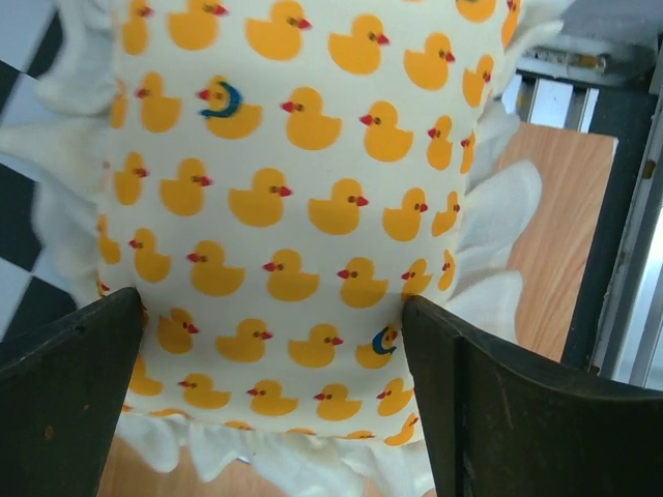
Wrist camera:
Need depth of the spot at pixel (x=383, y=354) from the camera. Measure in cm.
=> Estimated at 14.6 centimeters.
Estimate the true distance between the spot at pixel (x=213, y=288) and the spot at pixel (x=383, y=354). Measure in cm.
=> roughly 5.9 centimeters
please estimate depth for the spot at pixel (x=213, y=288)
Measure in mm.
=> About 128 millimeters from the camera.
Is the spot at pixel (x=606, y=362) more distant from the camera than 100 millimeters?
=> yes
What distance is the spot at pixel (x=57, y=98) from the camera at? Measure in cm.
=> Close to 15.1 centimeters.
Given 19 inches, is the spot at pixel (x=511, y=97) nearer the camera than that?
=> yes
